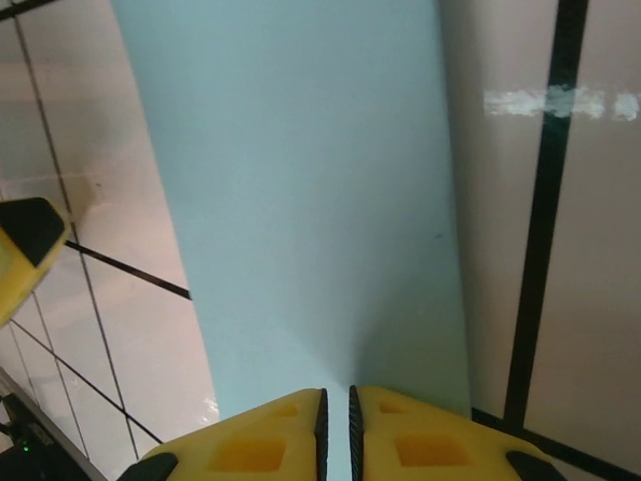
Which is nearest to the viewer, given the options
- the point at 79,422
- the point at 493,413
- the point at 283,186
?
the point at 493,413

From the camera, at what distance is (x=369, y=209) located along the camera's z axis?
9.2 centimetres

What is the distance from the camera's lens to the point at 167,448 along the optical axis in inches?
2.60

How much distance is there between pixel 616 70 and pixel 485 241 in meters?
0.03

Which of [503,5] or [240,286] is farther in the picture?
[240,286]

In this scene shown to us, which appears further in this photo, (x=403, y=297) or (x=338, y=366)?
(x=338, y=366)

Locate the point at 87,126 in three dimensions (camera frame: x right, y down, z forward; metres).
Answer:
(-0.087, -0.043, 0.162)

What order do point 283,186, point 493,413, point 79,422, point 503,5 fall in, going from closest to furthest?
point 503,5 → point 493,413 → point 283,186 → point 79,422

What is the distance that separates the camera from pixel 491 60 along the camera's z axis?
6.7 cm

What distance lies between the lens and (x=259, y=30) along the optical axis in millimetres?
96

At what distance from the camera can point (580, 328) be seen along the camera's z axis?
0.231ft

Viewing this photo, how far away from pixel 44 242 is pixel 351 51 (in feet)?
0.47

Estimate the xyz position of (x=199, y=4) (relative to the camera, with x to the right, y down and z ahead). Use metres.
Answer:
(-0.030, -0.058, 0.106)

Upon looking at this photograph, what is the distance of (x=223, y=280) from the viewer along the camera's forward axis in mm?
136

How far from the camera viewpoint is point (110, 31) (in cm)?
13.3

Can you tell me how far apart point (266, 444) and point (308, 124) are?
2.58 inches

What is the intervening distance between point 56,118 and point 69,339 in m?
0.15

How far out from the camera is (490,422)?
87 millimetres

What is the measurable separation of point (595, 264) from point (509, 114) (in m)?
0.03

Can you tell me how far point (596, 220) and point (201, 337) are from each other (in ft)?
0.43

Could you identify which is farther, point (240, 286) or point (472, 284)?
point (240, 286)

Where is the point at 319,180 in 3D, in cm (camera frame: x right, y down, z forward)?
(0.0, -1.4, 9.8)

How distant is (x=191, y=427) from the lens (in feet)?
0.61
